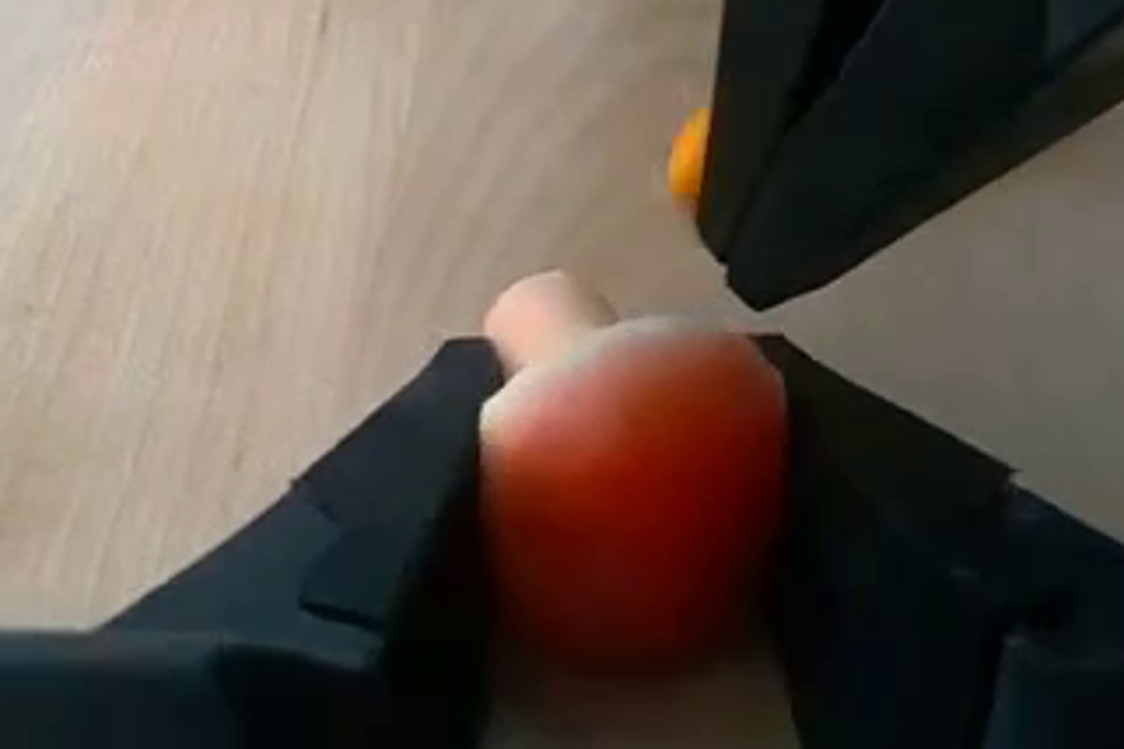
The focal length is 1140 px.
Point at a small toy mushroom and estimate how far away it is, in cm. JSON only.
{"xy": [632, 491], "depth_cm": 8.2}
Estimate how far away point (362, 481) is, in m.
0.076
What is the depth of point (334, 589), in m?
0.062
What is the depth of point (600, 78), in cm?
13.7
